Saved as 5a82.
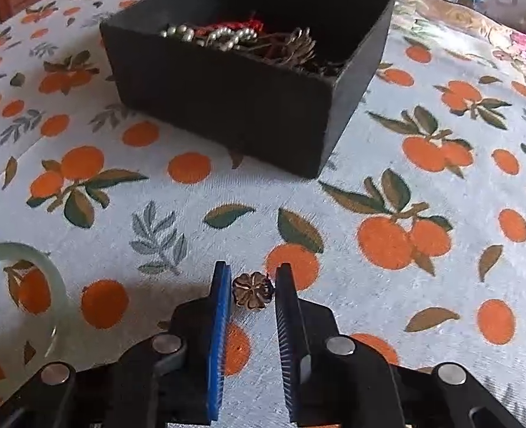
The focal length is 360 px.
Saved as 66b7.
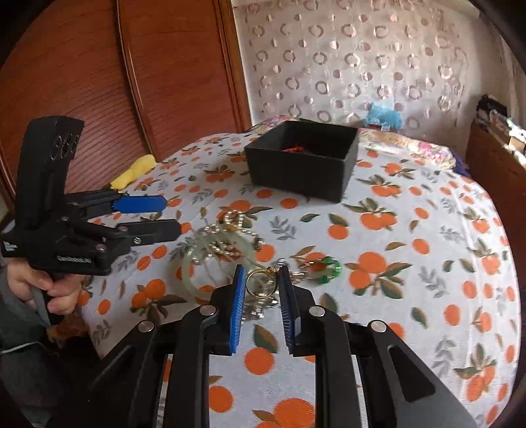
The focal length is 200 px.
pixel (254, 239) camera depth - 20.3 centimeters
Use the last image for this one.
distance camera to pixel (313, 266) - 17.0 centimeters
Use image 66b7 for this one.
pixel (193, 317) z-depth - 7.2 centimeters
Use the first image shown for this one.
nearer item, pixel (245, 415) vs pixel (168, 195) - pixel (245, 415)
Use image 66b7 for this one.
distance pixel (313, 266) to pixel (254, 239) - 6.5 centimeters
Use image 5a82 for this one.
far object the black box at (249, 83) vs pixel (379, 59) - pixel (379, 59)
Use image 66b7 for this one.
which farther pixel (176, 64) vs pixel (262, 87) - pixel (262, 87)
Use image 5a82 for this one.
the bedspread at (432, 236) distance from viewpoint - 15.3 centimeters
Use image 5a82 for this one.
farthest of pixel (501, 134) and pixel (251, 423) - pixel (501, 134)
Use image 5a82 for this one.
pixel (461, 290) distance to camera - 13.7 centimeters
